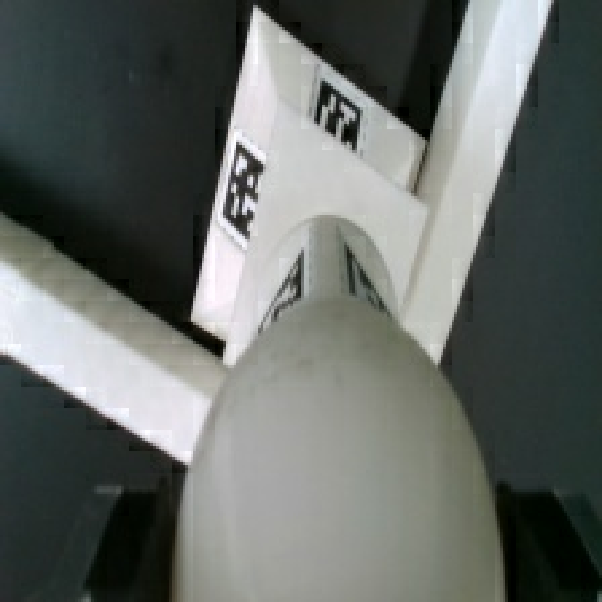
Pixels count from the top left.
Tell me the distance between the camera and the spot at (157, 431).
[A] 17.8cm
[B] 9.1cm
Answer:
[A] 17.8cm
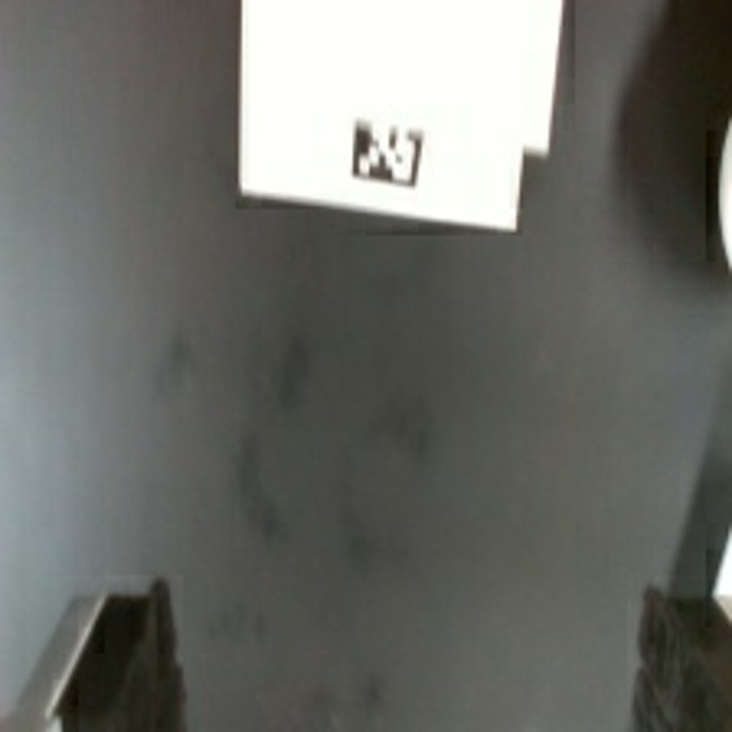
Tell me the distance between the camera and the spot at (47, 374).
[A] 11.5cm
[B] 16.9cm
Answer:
[B] 16.9cm
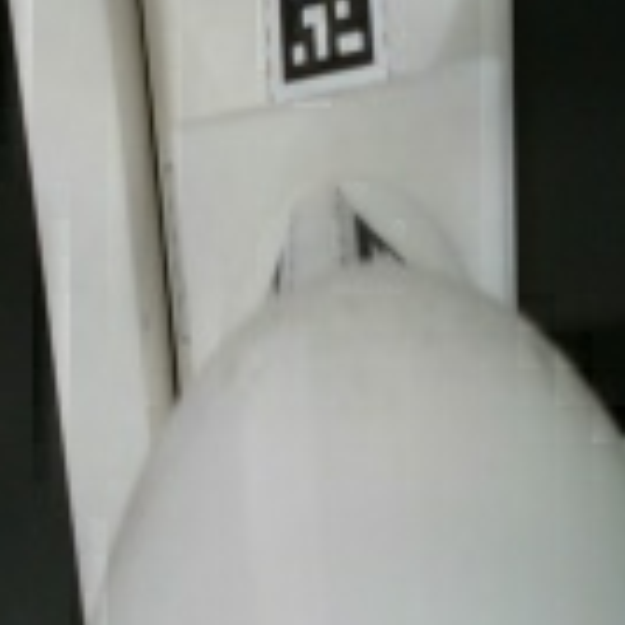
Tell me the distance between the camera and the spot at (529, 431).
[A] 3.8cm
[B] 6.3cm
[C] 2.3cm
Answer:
[B] 6.3cm
